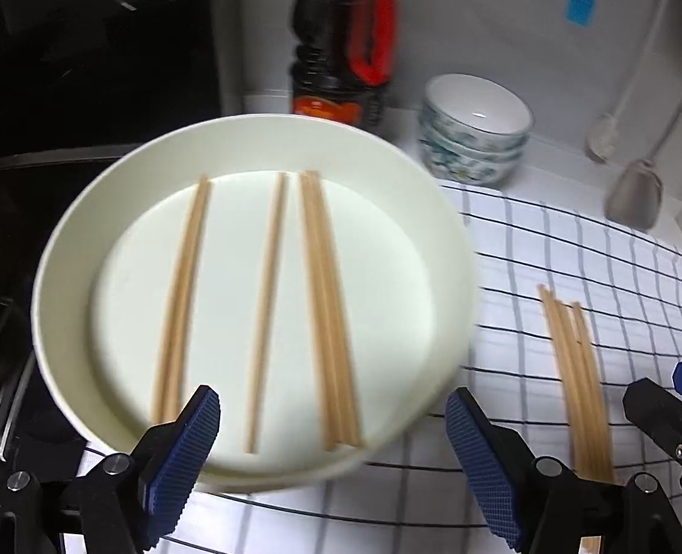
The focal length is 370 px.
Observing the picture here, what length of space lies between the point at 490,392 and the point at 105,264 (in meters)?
0.318

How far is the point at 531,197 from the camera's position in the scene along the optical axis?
0.400 meters

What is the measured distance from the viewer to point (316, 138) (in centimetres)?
30.5

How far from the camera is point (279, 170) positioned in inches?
12.92

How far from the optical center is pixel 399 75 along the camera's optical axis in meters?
0.384

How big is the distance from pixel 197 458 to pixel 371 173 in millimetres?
263

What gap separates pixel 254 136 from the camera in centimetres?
30.4

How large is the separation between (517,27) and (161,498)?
473 mm

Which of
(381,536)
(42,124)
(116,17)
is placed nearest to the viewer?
(381,536)

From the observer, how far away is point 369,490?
0.665ft

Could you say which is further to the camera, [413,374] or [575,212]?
[575,212]

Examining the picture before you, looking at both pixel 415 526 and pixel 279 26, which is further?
pixel 279 26

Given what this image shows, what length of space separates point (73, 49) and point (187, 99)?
162 mm

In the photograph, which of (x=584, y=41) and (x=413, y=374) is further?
(x=584, y=41)

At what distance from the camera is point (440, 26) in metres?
0.328

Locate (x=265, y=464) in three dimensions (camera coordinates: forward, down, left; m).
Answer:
(0.187, 0.106, 0.042)

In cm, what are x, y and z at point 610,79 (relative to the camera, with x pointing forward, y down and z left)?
(32.0, -25.1, -33.6)

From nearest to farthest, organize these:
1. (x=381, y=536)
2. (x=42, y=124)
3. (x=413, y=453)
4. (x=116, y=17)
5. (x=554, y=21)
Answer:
(x=381, y=536) < (x=413, y=453) < (x=116, y=17) < (x=554, y=21) < (x=42, y=124)

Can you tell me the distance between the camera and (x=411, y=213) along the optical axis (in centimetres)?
28.6

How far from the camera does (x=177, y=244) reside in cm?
27.4

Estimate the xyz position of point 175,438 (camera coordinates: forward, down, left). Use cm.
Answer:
(7.9, 4.0, 4.1)

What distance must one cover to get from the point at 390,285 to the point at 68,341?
23.1cm

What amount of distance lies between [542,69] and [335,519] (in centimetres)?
48.8
